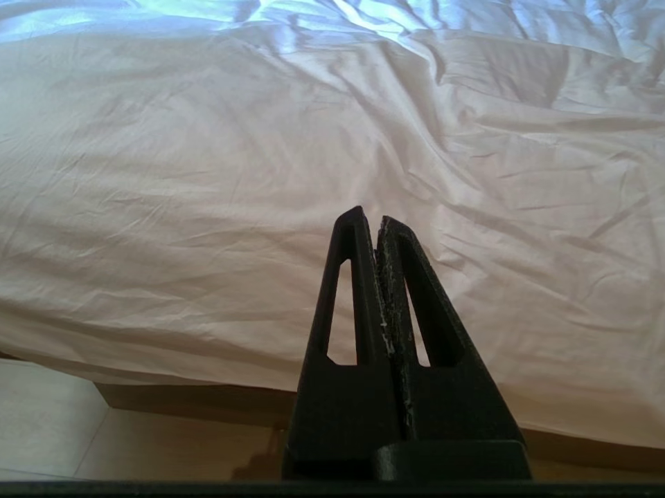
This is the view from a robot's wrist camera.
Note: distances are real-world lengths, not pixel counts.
[INFO] range the spot at pixel (636, 243) to the spot at pixel (179, 468): 29.8 inches
[INFO] range the spot at pixel (652, 110) to the spot at pixel (396, 101): 11.6 inches
[INFO] range the spot at pixel (195, 35) to the spot at pixel (271, 63): 5.3 inches
[INFO] the spot at pixel (396, 101) observed depth: 18.7 inches
[INFO] camera proximity the spot at pixel (636, 243) vs the spot at pixel (195, 35): the spot at pixel (636, 243)
[INFO] more distant of the spot at pixel (618, 48) / the spot at pixel (652, 110): the spot at pixel (618, 48)
[INFO] the spot at pixel (271, 63)/the spot at pixel (179, 468) closer to camera: the spot at pixel (271, 63)
